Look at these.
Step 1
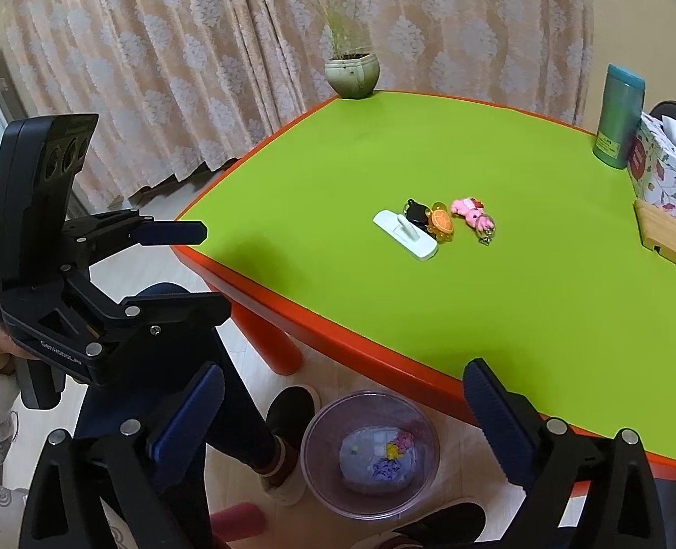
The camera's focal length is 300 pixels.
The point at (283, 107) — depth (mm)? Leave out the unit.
1043
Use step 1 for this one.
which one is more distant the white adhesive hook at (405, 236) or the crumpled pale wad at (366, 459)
crumpled pale wad
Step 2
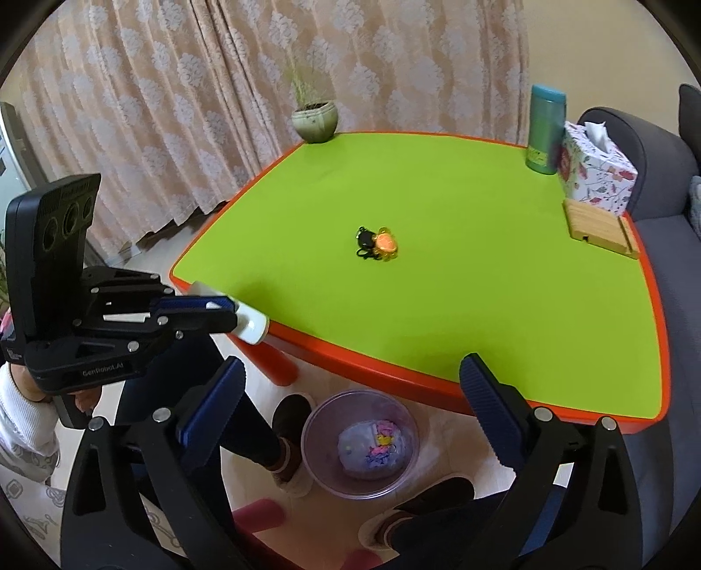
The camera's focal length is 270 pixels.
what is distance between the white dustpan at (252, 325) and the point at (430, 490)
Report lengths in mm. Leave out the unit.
550
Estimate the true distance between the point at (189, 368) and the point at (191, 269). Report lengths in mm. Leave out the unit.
169
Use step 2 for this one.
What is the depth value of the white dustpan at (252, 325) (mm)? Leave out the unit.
175
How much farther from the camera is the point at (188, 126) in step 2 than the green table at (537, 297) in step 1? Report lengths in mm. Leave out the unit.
712
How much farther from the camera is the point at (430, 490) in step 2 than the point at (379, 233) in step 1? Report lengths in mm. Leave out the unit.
156
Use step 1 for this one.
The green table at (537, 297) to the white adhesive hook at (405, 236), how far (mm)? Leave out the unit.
129
